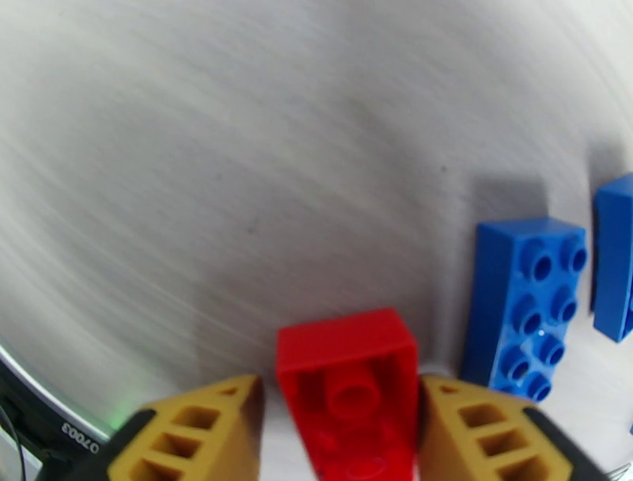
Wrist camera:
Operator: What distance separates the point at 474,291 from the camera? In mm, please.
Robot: 92 millimetres, roughly.
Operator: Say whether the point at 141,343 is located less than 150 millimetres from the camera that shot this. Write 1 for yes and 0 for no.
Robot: 1
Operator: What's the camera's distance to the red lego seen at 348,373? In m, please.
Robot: Its depth is about 0.07 metres.
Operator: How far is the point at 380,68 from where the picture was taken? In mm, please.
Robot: Depth: 77 millimetres.
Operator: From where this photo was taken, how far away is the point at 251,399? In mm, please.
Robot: 75 millimetres or so.
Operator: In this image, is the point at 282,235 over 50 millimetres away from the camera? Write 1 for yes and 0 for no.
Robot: 1
